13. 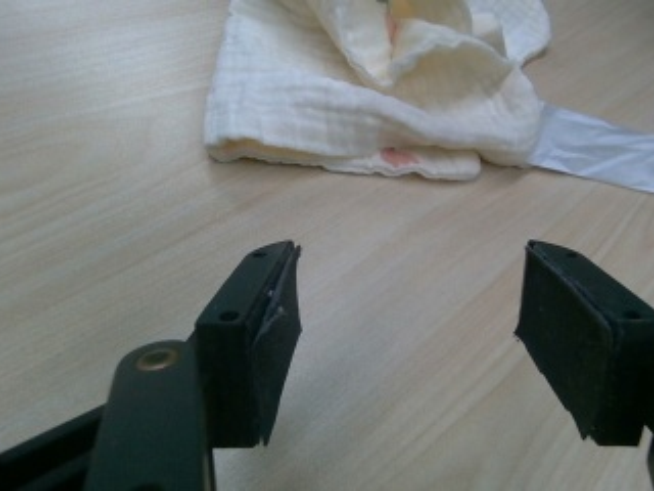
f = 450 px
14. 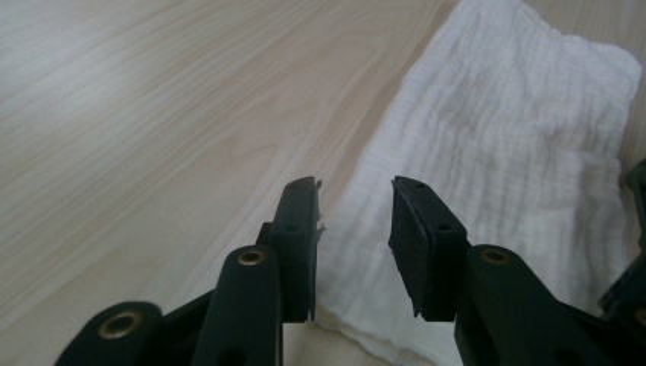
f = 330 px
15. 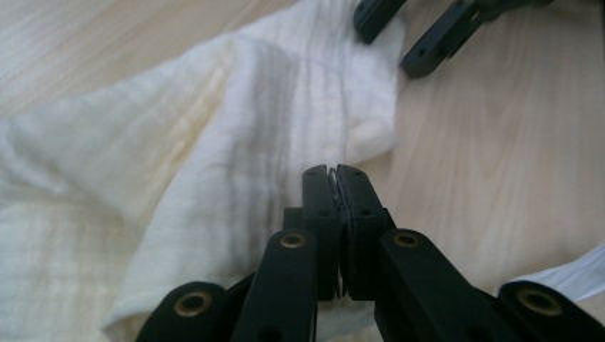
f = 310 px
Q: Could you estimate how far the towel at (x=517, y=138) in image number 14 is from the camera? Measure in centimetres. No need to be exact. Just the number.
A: 21
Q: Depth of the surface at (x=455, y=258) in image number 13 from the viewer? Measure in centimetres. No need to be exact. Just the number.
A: 18
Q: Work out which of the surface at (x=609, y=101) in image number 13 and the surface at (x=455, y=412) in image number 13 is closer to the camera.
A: surface at (x=455, y=412) in image number 13
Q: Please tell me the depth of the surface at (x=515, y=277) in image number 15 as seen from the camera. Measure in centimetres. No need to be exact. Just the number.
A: 13
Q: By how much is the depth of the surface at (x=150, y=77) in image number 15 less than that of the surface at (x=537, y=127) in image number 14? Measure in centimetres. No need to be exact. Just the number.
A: 9
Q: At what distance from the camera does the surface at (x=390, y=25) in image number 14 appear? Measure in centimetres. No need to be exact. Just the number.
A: 26
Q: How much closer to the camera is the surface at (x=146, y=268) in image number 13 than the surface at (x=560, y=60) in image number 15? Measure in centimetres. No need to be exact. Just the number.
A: 5
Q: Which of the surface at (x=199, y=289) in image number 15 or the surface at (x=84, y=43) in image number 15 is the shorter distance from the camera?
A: surface at (x=199, y=289) in image number 15
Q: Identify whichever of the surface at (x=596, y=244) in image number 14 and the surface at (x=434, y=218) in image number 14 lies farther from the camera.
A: surface at (x=596, y=244) in image number 14
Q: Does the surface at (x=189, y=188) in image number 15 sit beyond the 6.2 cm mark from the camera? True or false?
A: true
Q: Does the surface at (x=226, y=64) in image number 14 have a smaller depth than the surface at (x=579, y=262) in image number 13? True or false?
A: false
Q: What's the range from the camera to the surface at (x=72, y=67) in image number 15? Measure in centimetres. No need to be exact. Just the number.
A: 15
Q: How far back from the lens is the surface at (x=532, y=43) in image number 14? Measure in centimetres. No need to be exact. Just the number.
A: 27
